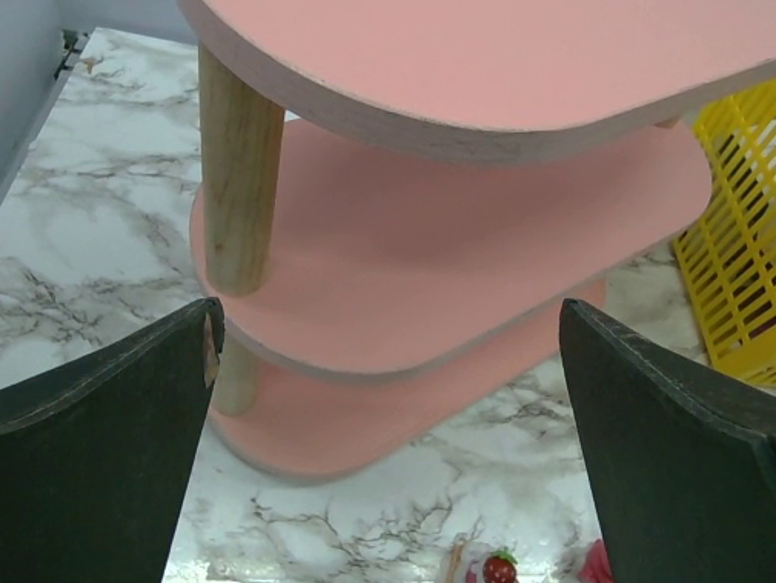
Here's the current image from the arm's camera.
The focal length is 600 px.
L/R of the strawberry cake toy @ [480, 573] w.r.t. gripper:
right
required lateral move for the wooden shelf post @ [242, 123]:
left
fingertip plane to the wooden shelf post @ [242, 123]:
8.5 cm
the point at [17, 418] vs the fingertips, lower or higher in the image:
lower
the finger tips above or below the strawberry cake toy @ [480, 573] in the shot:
above
